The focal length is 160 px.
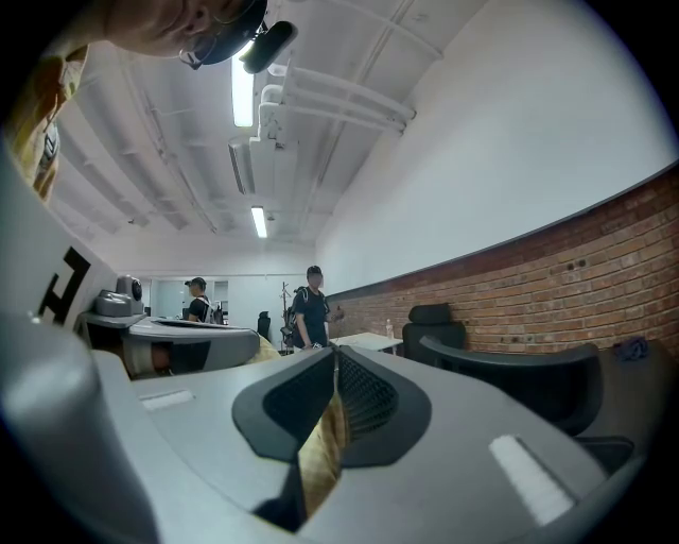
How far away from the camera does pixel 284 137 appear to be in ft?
4.521

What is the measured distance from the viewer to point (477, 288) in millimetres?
894

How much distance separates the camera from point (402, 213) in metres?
1.426

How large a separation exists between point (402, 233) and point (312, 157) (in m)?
1.690

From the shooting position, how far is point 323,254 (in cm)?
394.4

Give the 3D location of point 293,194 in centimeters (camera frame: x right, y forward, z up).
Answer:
(-82.8, 271.9, 136.9)

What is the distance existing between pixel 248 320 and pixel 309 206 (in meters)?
3.138

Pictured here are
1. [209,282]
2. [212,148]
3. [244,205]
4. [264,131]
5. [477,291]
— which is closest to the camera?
[477,291]

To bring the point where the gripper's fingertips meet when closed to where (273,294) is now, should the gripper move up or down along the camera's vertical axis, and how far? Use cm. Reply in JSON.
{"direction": "down", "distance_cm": 61.1}

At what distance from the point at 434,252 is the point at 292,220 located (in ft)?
10.251

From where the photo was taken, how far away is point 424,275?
1350 mm

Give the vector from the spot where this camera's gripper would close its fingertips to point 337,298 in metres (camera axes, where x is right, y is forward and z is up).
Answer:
(-0.005, 3.355, -0.575)

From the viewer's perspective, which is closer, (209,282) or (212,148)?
(212,148)

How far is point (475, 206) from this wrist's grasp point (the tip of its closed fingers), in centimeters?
120.0

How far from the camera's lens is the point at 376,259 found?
1887 millimetres

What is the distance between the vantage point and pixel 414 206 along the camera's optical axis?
4.199 ft

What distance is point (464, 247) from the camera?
89.8 cm

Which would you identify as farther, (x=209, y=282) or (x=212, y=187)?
(x=209, y=282)

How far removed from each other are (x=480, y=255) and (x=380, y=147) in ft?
5.351

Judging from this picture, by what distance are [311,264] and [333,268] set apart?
1324mm

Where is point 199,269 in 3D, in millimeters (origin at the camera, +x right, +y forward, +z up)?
(-3725, 3501, 3)

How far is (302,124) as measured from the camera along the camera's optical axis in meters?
1.491

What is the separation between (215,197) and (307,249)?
261.9 centimetres

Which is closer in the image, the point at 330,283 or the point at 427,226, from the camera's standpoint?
the point at 427,226

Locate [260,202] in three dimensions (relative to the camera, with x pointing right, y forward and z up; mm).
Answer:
(-1545, 2843, 1328)

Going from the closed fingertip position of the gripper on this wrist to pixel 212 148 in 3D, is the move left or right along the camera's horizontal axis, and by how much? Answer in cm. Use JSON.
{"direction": "left", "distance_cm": 178.9}

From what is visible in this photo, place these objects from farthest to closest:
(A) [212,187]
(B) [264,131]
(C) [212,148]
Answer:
(A) [212,187]
(C) [212,148]
(B) [264,131]
